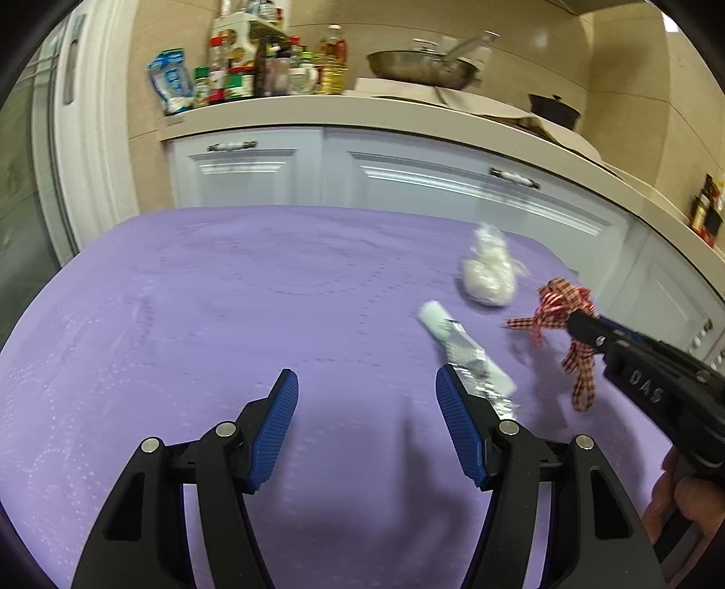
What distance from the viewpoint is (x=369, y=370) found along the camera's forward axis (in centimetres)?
18.1

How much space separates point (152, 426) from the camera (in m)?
0.123

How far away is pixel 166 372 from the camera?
0.507 ft

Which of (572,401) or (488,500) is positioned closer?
(488,500)

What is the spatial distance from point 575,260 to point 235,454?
79.6cm

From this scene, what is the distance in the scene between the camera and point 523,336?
0.218 metres

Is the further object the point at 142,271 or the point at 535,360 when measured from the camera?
the point at 142,271

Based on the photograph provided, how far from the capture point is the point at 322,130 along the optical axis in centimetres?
46.3

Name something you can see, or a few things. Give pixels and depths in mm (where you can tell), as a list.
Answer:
- knotted clear plastic bag [490, 276]
- metal pan [422, 68]: 491 mm
- crumpled foil-and-white wrapper [461, 350]: 172 mm
- red-and-white checked ribbon [562, 308]: 161 mm
- purple tablecloth [226, 294]: 224 mm

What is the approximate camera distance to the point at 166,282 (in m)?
0.227

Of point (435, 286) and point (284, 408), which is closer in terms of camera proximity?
point (284, 408)

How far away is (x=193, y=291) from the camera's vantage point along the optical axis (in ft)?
0.727

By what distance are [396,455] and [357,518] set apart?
43 mm

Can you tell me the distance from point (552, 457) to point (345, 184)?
0.578 m

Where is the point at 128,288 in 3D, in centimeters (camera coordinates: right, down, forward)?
(-25.0, -1.6, 21.3)

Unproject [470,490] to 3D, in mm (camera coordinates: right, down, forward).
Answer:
(58, 103, 122)

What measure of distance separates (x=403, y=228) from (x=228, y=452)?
0.338 meters

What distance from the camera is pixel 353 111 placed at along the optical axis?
1.399 feet
